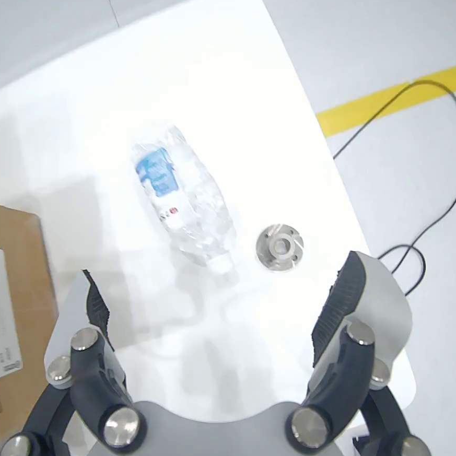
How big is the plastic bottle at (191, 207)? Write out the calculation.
Actual span: about 21.8 cm
Endpoints: (146, 127), (227, 271)
Apparent span = sqrt((227 - 146)^2 + (271 - 127)^2) = 165 px
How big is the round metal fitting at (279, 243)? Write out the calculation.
Actual span: about 5.8 cm
Endpoints: (279, 223), (279, 271)
Apparent span = 271 - 223 = 48 px
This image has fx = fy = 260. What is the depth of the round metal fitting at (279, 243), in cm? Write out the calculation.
Distance from the camera = focal length * actual span / apparent span = 260 * 5.8 / 48 = 31.4 cm
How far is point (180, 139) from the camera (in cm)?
29.1
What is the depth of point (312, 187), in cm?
31.0
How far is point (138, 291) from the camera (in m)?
0.325
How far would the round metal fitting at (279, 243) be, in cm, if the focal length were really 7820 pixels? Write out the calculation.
Distance from the camera = focal length * actual span / apparent span = 7820 * 5.8 / 48 = 944.9 cm
